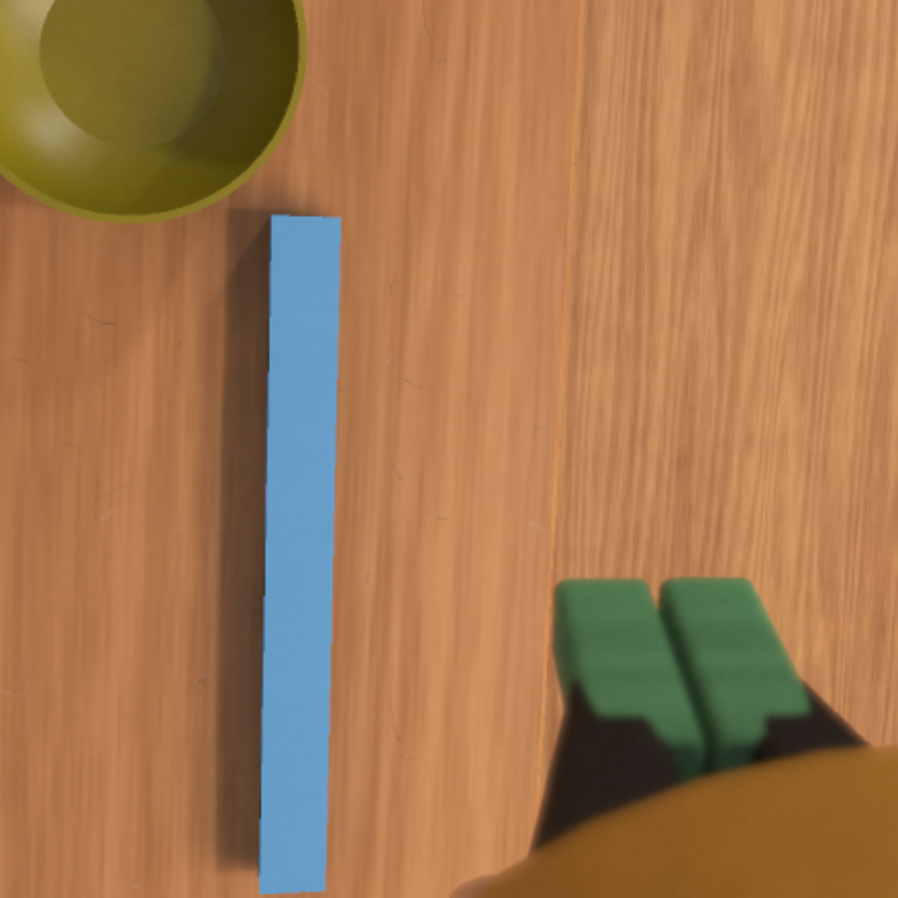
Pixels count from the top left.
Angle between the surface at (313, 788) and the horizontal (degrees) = 0
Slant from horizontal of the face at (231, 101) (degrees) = 33
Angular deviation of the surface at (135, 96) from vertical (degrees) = 90
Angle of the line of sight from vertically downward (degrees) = 14
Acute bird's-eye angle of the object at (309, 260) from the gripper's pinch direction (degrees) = 88
